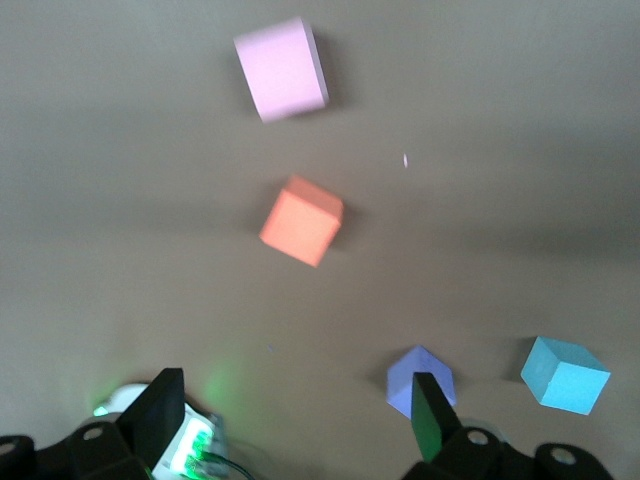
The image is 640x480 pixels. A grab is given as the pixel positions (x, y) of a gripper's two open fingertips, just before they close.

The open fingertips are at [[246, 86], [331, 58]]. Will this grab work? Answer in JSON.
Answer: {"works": true}

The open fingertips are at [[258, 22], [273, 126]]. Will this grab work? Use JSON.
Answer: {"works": true}

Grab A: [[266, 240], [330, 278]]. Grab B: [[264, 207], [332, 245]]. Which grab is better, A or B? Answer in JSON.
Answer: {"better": "B", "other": "slips"}

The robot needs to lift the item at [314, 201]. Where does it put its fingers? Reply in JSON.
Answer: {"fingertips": [[267, 201], [338, 236]]}

